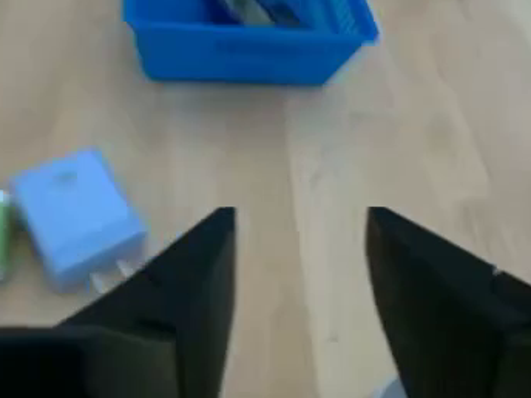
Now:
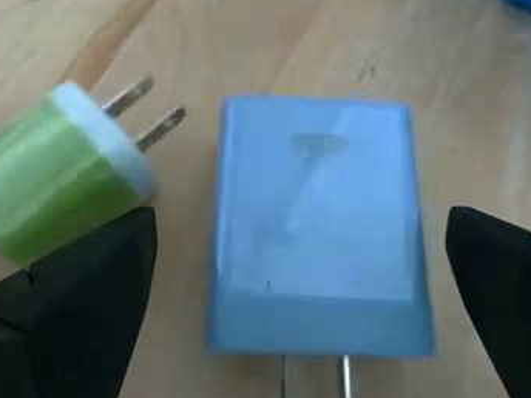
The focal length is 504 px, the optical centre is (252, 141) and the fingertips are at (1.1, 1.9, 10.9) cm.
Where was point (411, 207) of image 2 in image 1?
[117, 189]
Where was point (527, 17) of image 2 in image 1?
[168, 83]
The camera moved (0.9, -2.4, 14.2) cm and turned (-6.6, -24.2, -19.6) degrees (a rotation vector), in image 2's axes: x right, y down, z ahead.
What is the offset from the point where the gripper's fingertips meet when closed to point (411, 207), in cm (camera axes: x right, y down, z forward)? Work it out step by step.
Match in image 1: (117, 189)
Lens distortion: small
Without the rotation = (117, 189) rotated by (6.6, 24.2, 19.6) degrees = (332, 120)
Disparity in y = 120 - 207 = -87 px
Pixels from centre = 120 - 141 = -21 px
Depth = (focal length * move down - pixels from centre * move ahead) / disparity = (504 * (-2.4) - (-21) * 14.2) / (-87) = (-1209.6 - (-298.2)) / (-87) = -911.4 / (-87) = 10.5 cm
Right of the camera = (x - centre x) * depth / focal length = (411 - 252) * 10.5 / 504 = 3.3 cm
Down from the camera = (y - centre y) * depth / focal length = (207 - 141) * 10.5 / 504 = 1.4 cm
From the fingertips = (right, down, depth) - fingertips = (3.3, 1.4, 10.5) - (1.1, 1.9, 10.9) = (2.2, -0.5, -0.4) cm
Between the fingers? maybe
